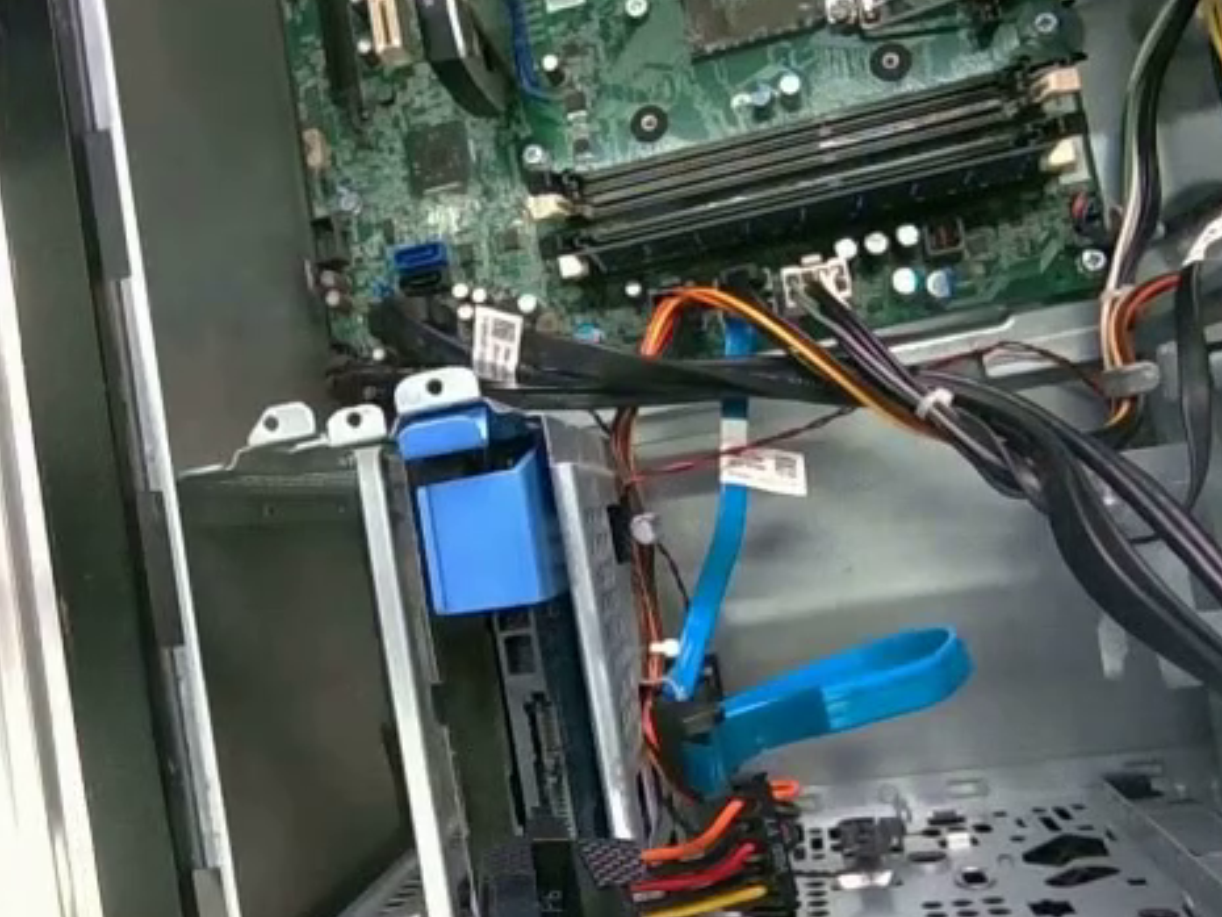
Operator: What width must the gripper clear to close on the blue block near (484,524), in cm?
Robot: Around 2.7 centimeters, I'd say.
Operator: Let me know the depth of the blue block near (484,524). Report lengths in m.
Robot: I'd estimate 0.206 meters.
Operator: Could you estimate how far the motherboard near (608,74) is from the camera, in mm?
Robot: 344 millimeters, roughly.
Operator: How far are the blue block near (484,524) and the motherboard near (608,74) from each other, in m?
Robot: Roughly 0.203 meters.
